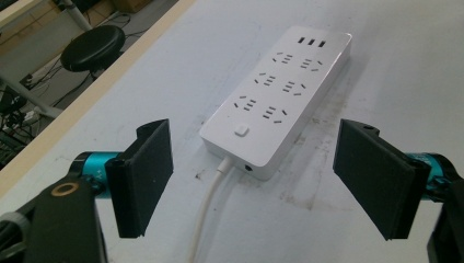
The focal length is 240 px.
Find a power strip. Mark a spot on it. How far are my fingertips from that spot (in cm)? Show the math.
Where the fingertips would meet: pixel (252, 147), depth ≈ 11.4 cm
Power strip: pixel (252, 129), depth ≈ 24.4 cm
Ahead = object depth − fingertip depth = 24.4 − 11.4 = 13.0 cm
Right of the fingertips ≈ 1.1 cm
Down from the fingertips ≈ -0.9 cm
Distance = √(ahead² + right² + down²) = √(13.0² + 1.1² + (-0.9)²) = 13.1 cm
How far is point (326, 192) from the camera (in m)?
0.218
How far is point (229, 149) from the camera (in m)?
0.235
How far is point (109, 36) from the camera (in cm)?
110.7
